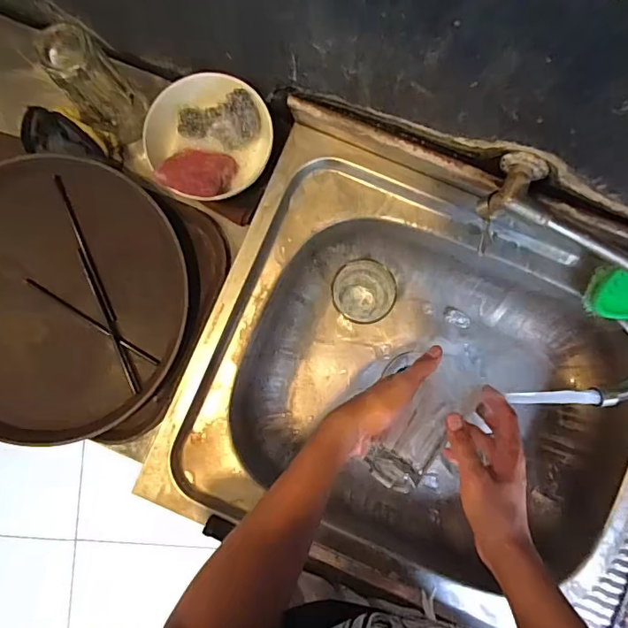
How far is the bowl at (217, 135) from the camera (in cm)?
59.3
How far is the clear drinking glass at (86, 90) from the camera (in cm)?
59.0
